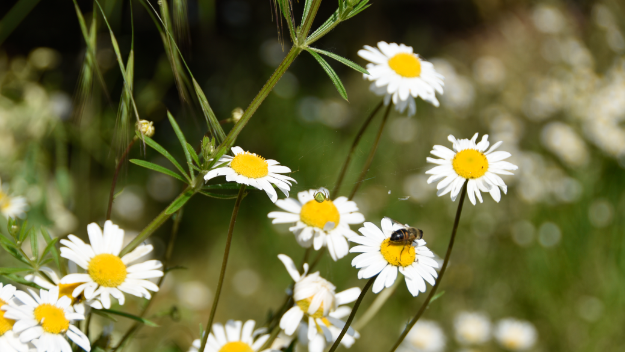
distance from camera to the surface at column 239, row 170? Close to 28 cm.
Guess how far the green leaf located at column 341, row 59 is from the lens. The green leaf located at column 341, row 59 sits about 28 cm away.
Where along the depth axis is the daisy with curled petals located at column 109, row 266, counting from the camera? Maybe 28 cm.
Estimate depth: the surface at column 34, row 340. Estimated at 26 cm.
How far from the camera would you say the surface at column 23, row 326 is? Estimated at 26 cm.
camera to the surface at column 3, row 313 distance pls The camera is 27 cm from the surface at column 3, row 313.
